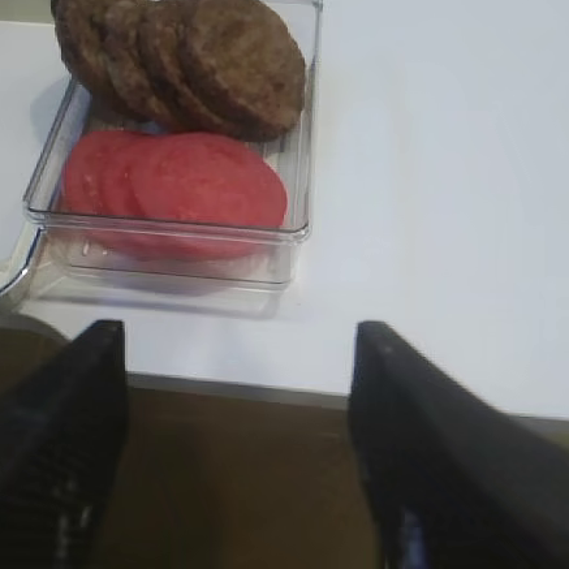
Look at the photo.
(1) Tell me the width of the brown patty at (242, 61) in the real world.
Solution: 0.079 m wide.
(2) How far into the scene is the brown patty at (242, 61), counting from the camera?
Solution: Maybe 0.354 m.
